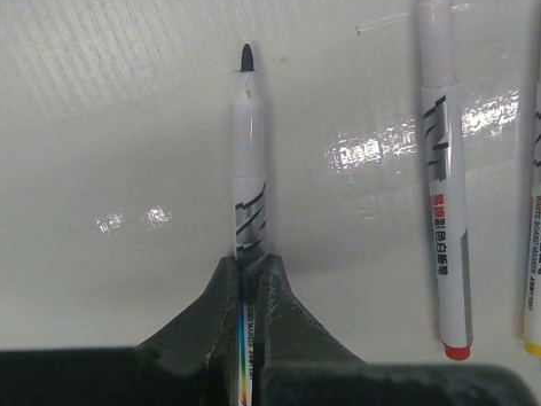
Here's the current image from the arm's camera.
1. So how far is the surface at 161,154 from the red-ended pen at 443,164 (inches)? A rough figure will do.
~3 in
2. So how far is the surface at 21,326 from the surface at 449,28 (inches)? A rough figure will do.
~7 in
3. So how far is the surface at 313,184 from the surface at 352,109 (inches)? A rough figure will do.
~1 in
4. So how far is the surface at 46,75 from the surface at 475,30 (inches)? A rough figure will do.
~5 in
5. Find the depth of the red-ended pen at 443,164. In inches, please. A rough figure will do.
Somewhere near 5 in.
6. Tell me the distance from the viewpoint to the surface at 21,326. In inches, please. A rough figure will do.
Looks like 6 in.
